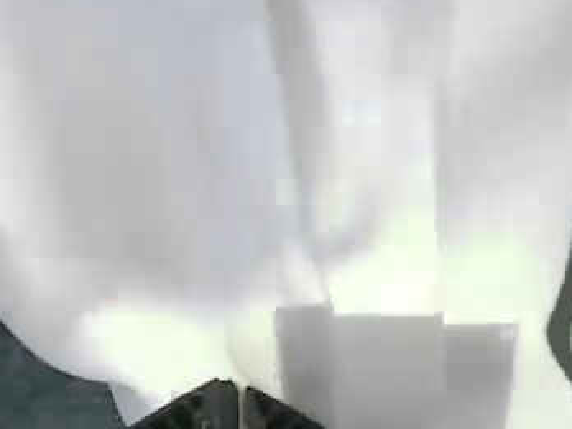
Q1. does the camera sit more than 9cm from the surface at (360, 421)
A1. Yep

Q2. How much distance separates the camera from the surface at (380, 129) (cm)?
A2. 12.2cm

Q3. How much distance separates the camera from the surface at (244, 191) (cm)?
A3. 13.1cm

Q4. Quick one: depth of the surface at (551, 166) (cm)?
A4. 12.2cm

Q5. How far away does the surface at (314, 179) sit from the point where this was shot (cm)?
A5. 12.8cm

